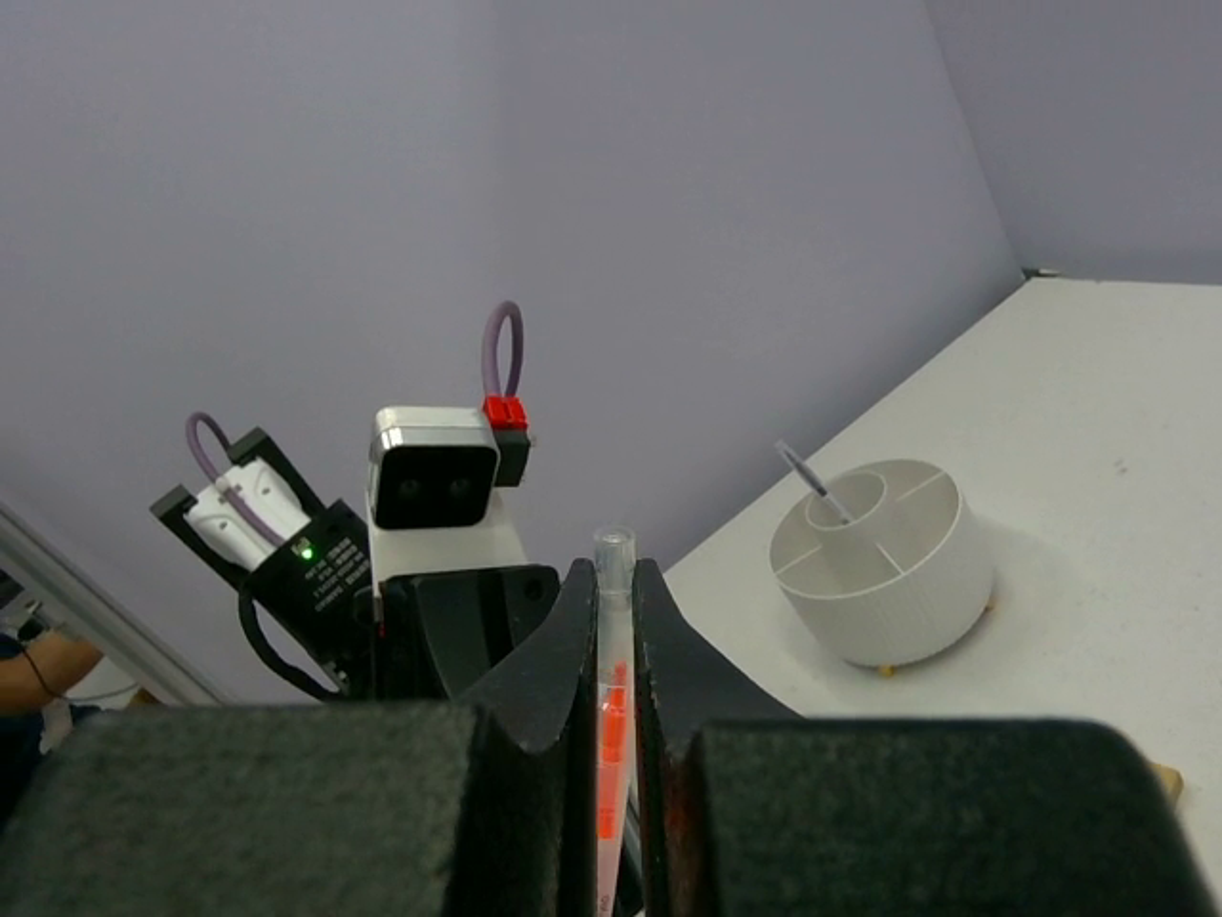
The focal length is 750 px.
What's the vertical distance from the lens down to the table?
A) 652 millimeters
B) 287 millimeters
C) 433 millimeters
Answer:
C)
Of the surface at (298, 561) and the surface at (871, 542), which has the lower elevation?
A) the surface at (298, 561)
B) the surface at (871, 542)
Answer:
B)
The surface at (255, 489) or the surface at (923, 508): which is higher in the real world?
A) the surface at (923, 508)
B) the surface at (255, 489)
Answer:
B)
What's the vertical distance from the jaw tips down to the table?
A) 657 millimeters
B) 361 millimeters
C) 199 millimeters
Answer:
B)
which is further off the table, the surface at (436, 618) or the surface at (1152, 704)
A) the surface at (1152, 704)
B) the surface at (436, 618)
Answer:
B)
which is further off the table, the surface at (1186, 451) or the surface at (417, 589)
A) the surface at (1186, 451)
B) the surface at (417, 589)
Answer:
B)
